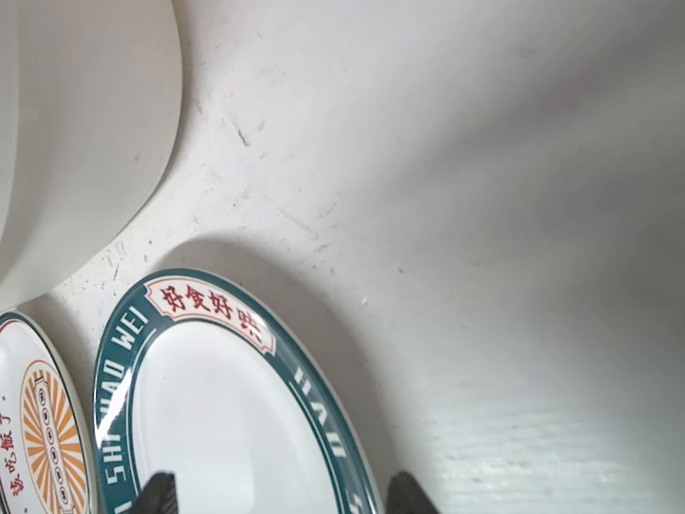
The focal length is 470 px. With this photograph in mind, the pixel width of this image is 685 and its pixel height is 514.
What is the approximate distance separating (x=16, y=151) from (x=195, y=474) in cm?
16.0

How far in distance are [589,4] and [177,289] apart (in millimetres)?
164

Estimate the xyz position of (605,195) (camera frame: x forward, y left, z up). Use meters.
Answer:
(0.120, -0.061, 0.014)

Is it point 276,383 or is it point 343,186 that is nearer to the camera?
point 343,186

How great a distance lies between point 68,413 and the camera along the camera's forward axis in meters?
0.288

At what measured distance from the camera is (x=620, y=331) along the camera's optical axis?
0.123 metres

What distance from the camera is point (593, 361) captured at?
0.127 m

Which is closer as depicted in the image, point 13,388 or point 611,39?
point 611,39

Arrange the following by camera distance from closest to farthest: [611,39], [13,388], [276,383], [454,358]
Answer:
[611,39]
[454,358]
[276,383]
[13,388]

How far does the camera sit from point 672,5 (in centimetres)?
10.8

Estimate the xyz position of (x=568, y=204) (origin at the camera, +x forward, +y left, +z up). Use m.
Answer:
(0.125, -0.055, 0.013)

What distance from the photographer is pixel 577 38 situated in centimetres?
11.8

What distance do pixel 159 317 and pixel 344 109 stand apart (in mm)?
125

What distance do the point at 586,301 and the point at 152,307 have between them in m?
0.169

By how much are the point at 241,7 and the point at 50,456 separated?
0.311m

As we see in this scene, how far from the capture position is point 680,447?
0.120 metres

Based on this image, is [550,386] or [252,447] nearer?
[550,386]

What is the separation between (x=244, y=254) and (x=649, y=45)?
0.139m

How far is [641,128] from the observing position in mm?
115

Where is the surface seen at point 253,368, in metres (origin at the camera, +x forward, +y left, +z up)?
(0.186, 0.037, -0.041)

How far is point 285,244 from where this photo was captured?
0.175 metres

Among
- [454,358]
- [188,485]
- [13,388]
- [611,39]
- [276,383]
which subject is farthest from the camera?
[13,388]

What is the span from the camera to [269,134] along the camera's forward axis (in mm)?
171
